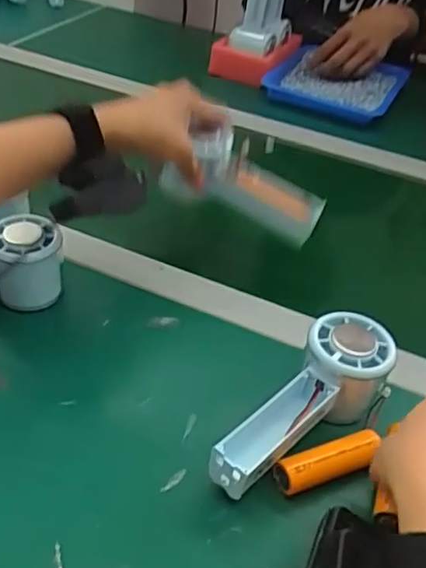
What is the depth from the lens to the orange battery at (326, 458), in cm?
37.1
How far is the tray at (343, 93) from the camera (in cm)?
85.6
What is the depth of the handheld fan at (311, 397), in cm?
37.6
